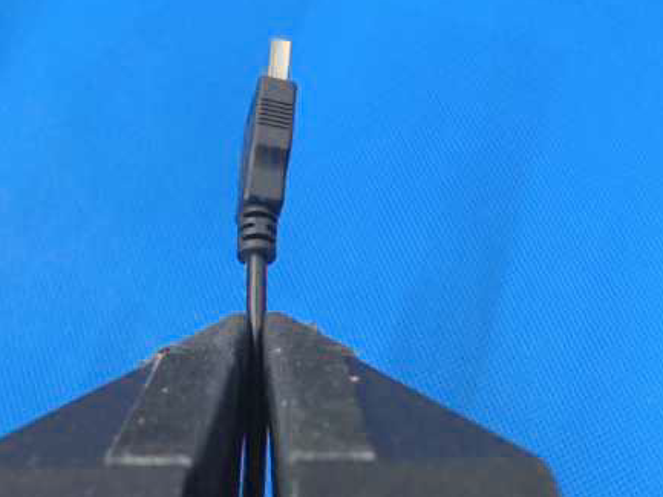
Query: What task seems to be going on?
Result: Gripping a cable
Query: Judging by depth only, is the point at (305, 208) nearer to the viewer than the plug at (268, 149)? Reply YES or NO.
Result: NO
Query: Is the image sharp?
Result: No, the image looks somewhat soft and low in resolution.
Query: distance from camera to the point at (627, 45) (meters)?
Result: approx. 0.290 metres
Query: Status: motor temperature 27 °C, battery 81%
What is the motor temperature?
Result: The motor temperature is 27 °C.
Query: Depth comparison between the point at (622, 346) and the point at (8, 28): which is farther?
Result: the point at (8, 28)
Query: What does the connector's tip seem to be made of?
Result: The connector's tip seems to be made of metal.
